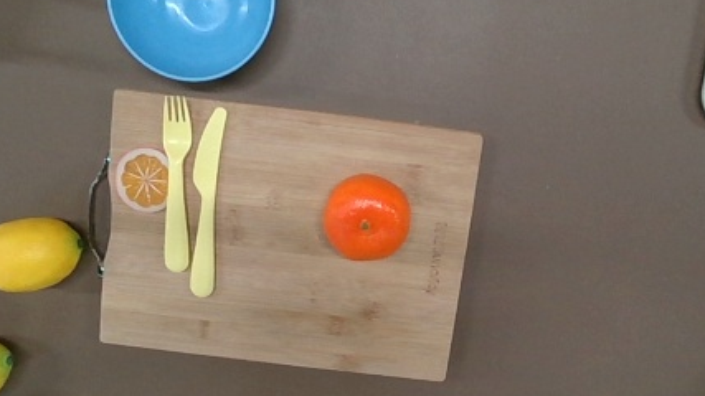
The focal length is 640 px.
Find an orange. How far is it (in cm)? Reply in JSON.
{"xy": [367, 207], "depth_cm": 52.4}
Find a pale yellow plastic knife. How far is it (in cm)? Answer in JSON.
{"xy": [207, 164], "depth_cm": 57.2}
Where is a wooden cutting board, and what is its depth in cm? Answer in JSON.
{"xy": [291, 304], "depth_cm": 59.6}
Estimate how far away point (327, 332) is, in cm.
60.0
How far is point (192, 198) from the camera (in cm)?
57.7
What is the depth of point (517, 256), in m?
0.604
